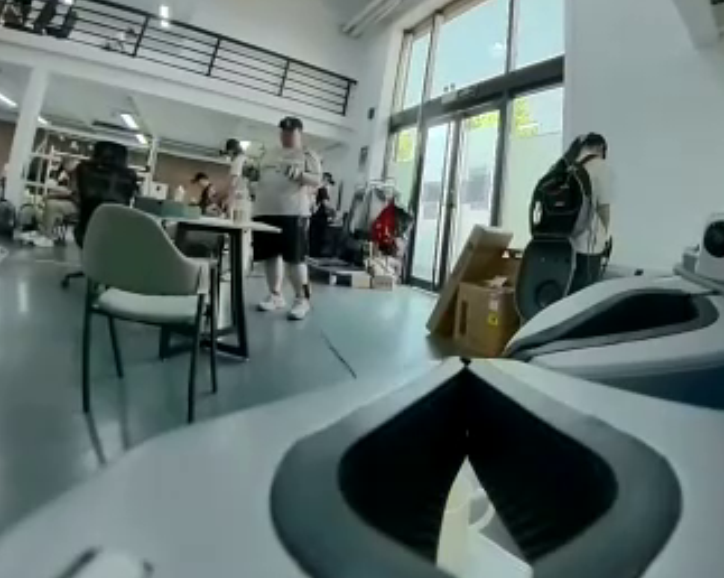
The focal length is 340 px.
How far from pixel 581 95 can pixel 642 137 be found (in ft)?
2.323

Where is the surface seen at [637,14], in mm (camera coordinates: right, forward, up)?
(2106, 1477, 2106)

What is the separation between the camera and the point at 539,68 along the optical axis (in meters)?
2.655

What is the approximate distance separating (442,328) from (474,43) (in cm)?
378.6

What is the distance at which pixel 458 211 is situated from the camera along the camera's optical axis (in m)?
4.020

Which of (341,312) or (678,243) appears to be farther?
(341,312)

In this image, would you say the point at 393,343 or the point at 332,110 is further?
the point at 332,110

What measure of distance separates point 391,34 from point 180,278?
573.7cm

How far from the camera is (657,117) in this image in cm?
157.6

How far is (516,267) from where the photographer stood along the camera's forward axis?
2.524m

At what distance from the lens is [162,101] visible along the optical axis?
4.846m

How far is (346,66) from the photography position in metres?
5.660

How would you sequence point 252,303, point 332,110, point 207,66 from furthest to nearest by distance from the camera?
1. point 332,110
2. point 207,66
3. point 252,303

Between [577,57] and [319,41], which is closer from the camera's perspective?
[577,57]

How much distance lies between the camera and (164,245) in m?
1.106

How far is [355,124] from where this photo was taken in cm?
579.6

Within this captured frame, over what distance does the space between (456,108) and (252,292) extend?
3.316 m

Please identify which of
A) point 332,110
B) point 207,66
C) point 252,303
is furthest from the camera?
point 332,110

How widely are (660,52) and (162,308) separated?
3395mm

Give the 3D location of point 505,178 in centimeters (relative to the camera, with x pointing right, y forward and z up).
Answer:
(154.1, 331.3, 118.0)

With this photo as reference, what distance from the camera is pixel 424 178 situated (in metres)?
4.569

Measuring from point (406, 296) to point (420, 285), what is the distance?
1.811 feet

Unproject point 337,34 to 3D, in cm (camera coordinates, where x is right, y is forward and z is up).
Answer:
(-74.1, 538.1, 471.3)
